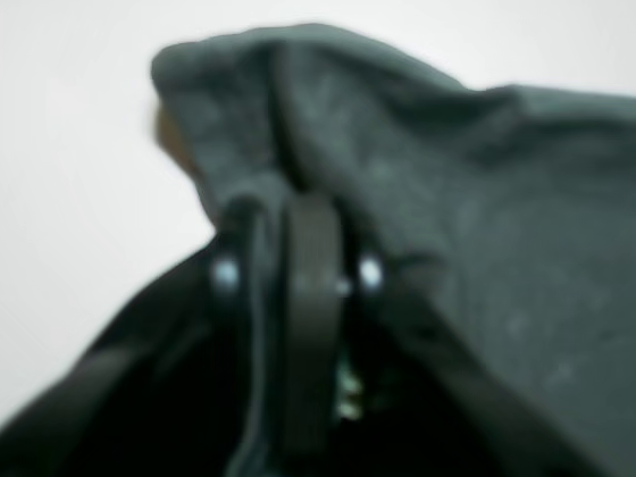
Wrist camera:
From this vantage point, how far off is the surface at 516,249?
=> around 138 mm
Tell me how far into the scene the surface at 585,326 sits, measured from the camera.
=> around 138 mm
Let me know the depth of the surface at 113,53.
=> around 133 mm
